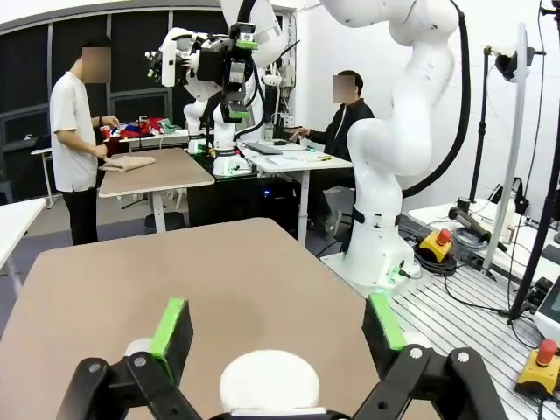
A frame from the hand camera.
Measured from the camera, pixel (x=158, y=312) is 45.2 centimetres away.
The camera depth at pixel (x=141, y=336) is 39.7 centimetres.
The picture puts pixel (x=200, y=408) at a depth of 29.8 centimetres.
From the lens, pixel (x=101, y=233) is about 272.3 centimetres away.
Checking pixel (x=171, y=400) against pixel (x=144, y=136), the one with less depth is pixel (x=171, y=400).
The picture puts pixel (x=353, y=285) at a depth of 74.9 centimetres.
